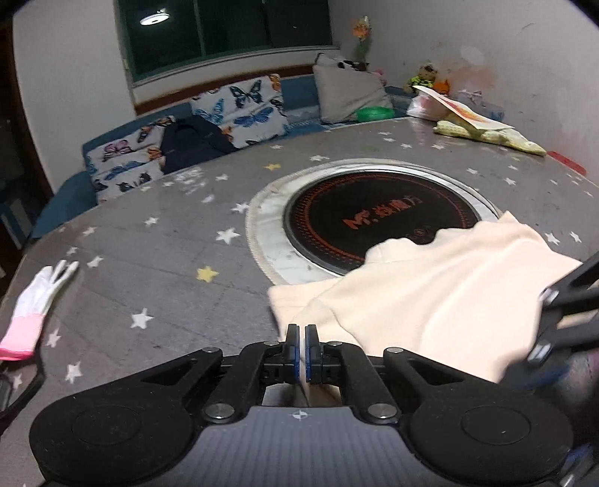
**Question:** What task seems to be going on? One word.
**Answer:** Folding

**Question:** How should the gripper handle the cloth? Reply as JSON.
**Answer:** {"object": "cloth", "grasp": "pinch an edge gently", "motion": "lift slowly to avoid snagging or dragging"}

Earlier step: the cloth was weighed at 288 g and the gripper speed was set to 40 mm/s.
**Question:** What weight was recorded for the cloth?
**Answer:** 288 g

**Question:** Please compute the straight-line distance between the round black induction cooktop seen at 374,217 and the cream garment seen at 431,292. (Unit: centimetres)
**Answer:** About 13.9 cm

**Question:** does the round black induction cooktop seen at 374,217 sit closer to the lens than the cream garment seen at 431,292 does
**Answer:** No

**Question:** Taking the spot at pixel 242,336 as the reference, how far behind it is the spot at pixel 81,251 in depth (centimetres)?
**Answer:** About 11.0 cm

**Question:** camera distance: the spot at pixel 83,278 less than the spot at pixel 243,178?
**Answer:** Yes

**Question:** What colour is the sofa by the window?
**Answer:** The sofa is blue.

